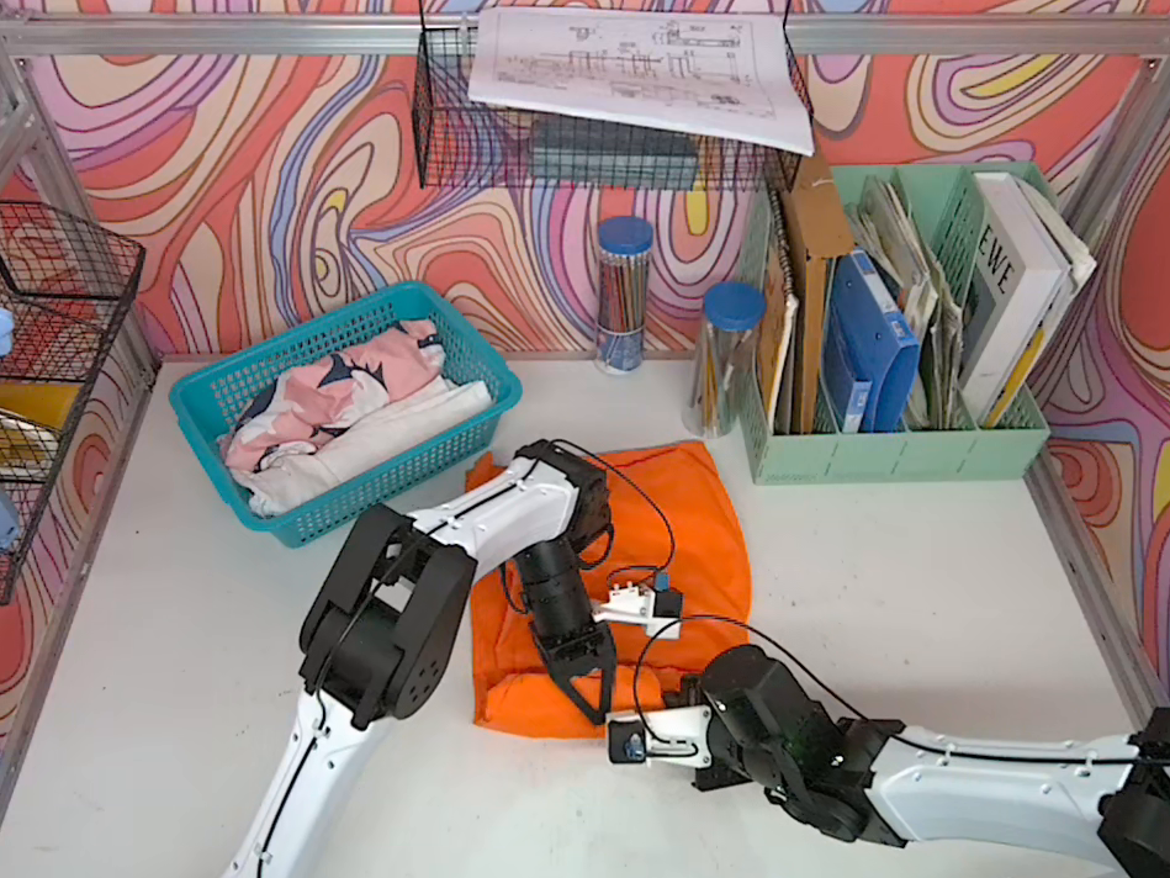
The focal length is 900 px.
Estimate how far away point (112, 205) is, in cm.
107.2
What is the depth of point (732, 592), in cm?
98.0
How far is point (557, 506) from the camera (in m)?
0.75
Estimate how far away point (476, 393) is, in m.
1.09
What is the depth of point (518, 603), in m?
0.86
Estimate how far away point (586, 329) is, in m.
1.24
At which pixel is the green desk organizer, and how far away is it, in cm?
(904, 355), 93.5 cm
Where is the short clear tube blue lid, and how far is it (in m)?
(731, 405), 1.120 m
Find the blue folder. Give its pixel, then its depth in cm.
(871, 337), 97.5 cm
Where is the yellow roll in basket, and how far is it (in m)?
(8, 427), 0.715 m
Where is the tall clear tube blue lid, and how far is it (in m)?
(623, 242), 1.093 m
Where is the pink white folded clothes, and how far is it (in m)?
(395, 385), 1.139 m
